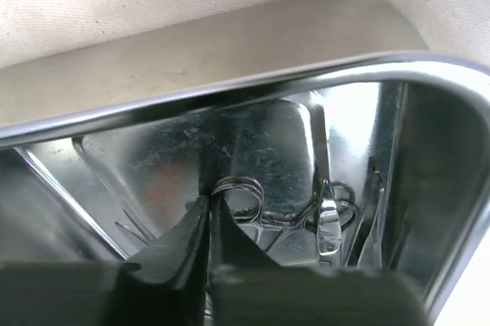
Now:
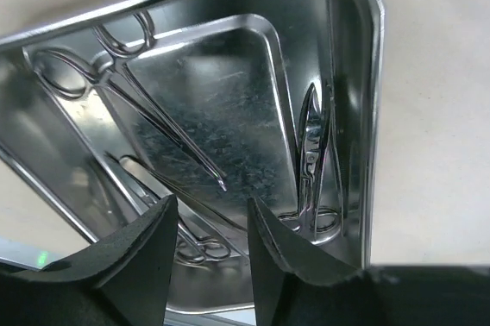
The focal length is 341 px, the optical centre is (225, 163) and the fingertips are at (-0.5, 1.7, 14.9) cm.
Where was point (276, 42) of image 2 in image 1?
[322, 118]
